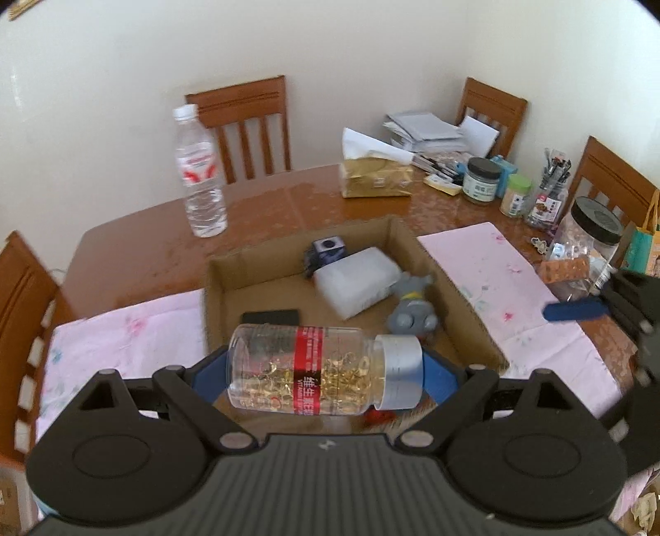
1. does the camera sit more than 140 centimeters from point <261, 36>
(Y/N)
N
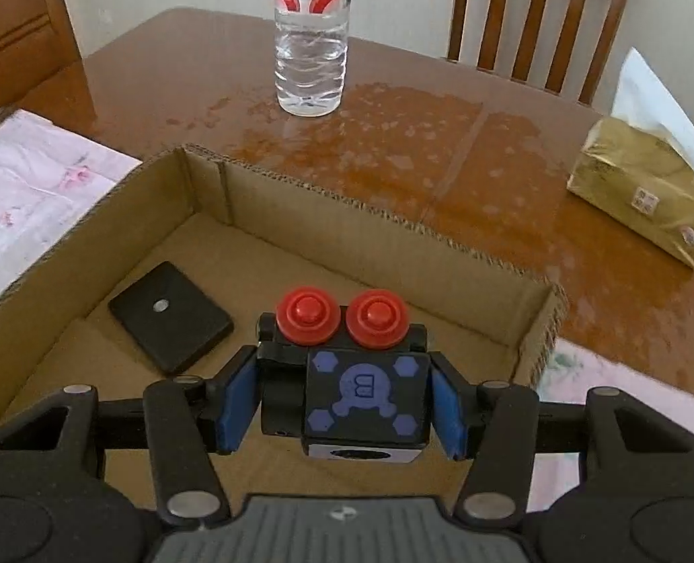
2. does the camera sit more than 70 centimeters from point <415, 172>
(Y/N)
N
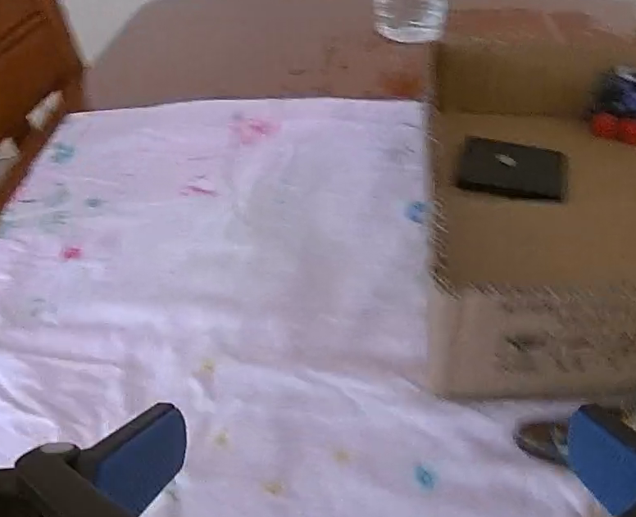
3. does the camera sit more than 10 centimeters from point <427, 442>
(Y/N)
Y
